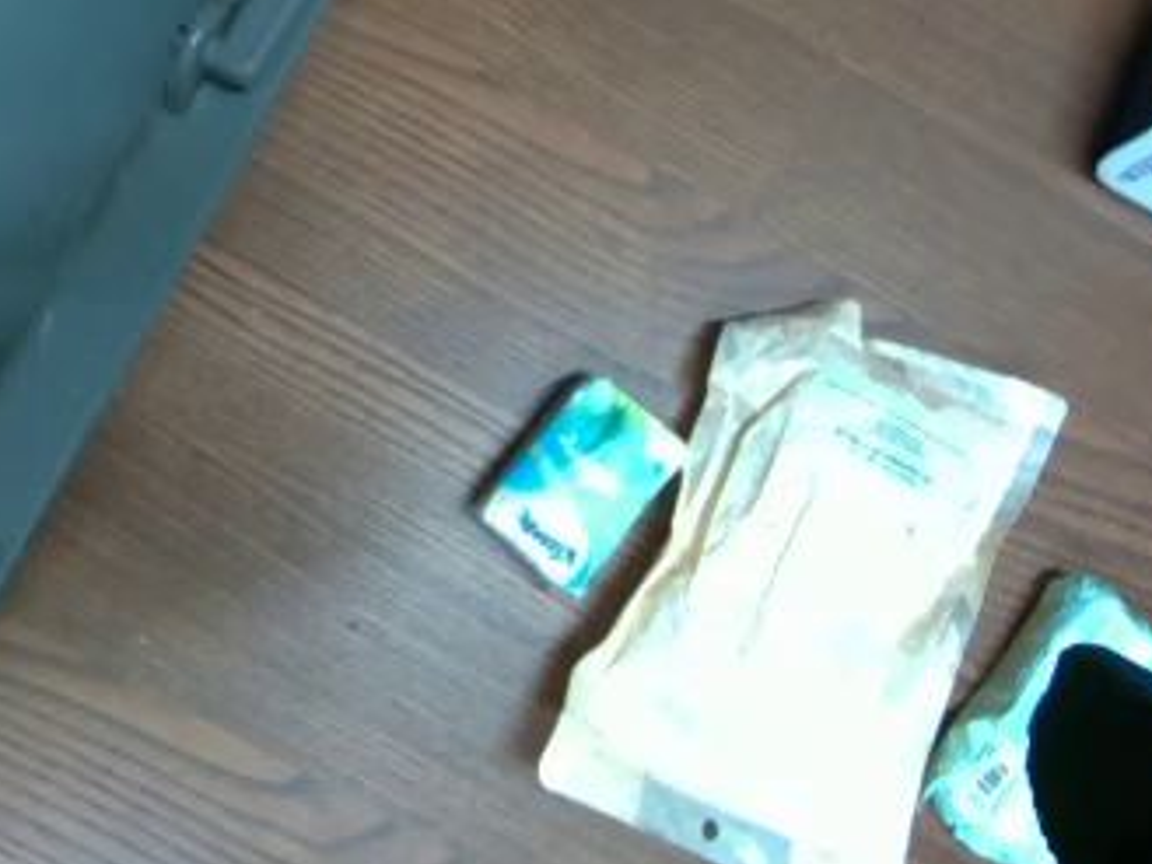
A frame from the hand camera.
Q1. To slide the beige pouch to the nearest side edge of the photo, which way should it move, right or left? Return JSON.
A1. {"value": "right"}

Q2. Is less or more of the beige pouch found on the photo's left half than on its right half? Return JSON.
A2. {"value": "less"}

